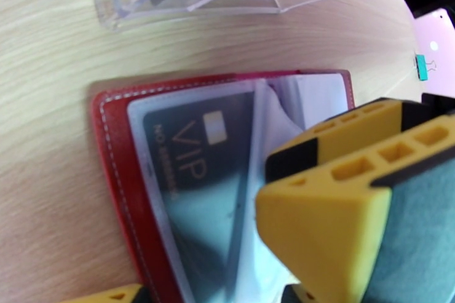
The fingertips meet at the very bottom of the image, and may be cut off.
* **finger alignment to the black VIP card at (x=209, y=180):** left by 0.3 centimeters, up by 3.6 centimeters
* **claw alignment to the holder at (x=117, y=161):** left by 3.2 centimeters, up by 5.0 centimeters
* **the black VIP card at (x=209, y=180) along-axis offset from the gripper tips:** 2.7 centimeters
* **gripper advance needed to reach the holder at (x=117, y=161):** 1.4 centimeters
